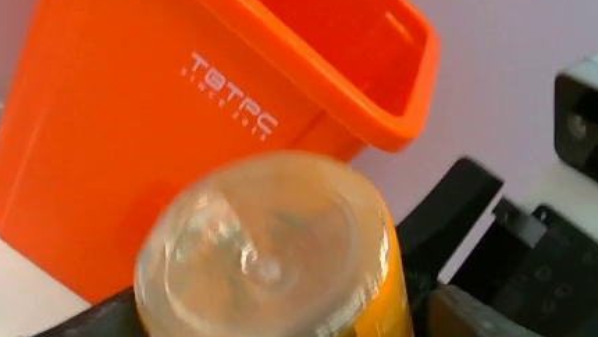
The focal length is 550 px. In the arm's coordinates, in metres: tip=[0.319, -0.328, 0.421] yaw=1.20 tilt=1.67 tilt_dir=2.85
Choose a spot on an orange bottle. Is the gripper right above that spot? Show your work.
Orange bottle: pixel (271, 290)
Going straight down, the gripper lands at: (289, 294)
Offset right in the picture: about -0.014 m
Offset up in the picture: about -0.014 m
Picture right, in the arm's axes = (cos(yaw), sin(yaw)) = (cos(1.20), sin(1.20)) = (0.362, 0.932)
Picture up, in the arm's axes = (-sin(yaw), cos(yaw)) = (-0.932, 0.362)
Move = offset right * picture right + offset up * picture up = -0.014 * (0.362, 0.932) + (-0.014) * (-0.932, 0.362) = (0.008, -0.018) m
Target = tip + move = (0.319, -0.328) + (0.008, -0.018) = (0.327, -0.346) m
Length of the move = sqrt(0.008^2 + (-0.018)^2) = 0.01970 m
Lined up (within 0.02 m)? 0.01970 < 0.02, so yes
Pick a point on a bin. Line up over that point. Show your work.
Bin: pixel (210, 31)
Going straight down, the gripper lands at: (289, 294)
Offset right in the picture: about -0.028 m
Offset up in the picture: about 0.253 m
Picture right, in the arm's axes = (cos(yaw), sin(yaw)) = (cos(1.20), sin(1.20)) = (0.362, 0.932)
Picture up, in the arm's axes = (-sin(yaw), cos(yaw)) = (-0.932, 0.362)
Move = offset right * picture right + offset up * picture up = -0.028 * (0.362, 0.932) + 0.253 * (-0.932, 0.362) = (-0.246, 0.065) m
Target = tip + move = (0.319, -0.328) + (-0.246, 0.065) = (0.073, -0.263) m
Length of the move = sqrt((-0.246)^2 + 0.065^2) = 0.254 m
Lined up already (within 0.02 m)? 0.254 >= 0.02, so no
